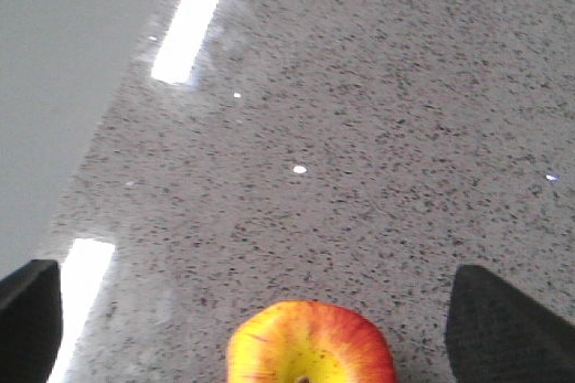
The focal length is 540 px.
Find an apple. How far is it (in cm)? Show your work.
Location: (311, 375)
Endpoints: (227, 374), (394, 374)
Span in pixels = 394 - 227 = 167 px
Physical span ≈ 5.9 cm
Distance = focal length * physical span / span in pixels = 540 * 5.9 / 167 = 19.1 cm
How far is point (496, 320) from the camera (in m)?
0.094
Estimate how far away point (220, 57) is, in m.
0.359
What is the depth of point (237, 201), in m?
0.302
